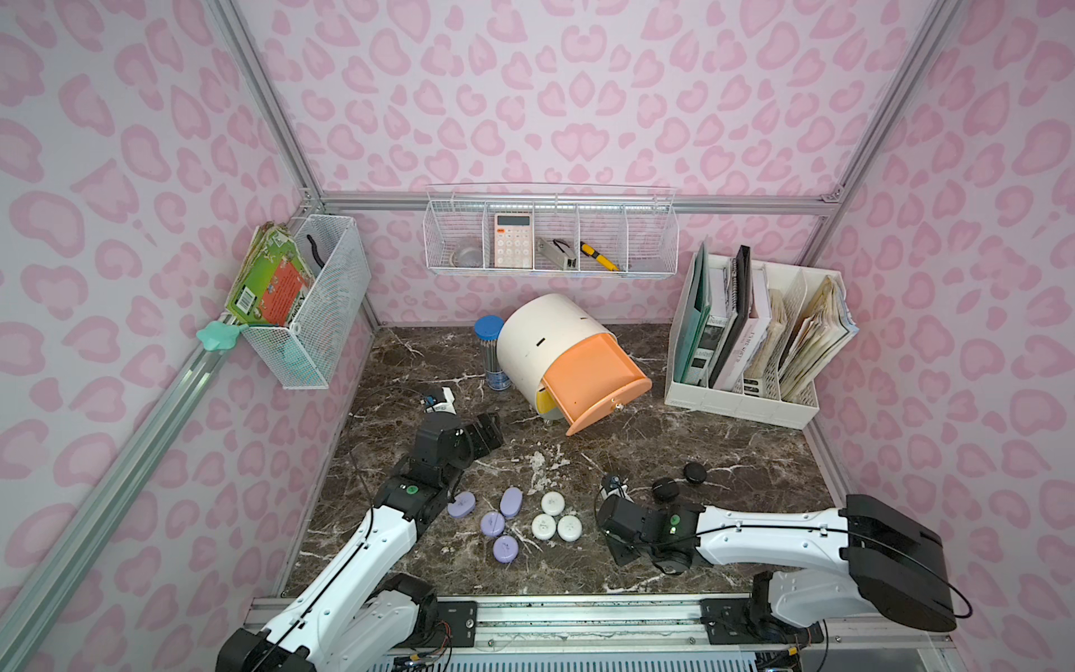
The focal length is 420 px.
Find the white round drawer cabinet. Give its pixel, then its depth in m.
(534, 331), 0.931 m
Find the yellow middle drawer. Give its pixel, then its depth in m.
(545, 402), 0.886 m
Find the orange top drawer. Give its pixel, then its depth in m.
(589, 379), 0.880 m
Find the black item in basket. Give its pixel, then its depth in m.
(313, 244), 0.899 m
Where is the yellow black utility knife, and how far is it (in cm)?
(589, 251), 100.4 cm
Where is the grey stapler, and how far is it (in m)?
(562, 260), 0.912 m
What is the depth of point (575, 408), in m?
0.839
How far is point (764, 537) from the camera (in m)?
0.505
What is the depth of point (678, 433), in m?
0.999
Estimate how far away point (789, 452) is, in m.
0.965
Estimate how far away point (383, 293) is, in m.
1.192
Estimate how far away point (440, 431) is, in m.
0.603
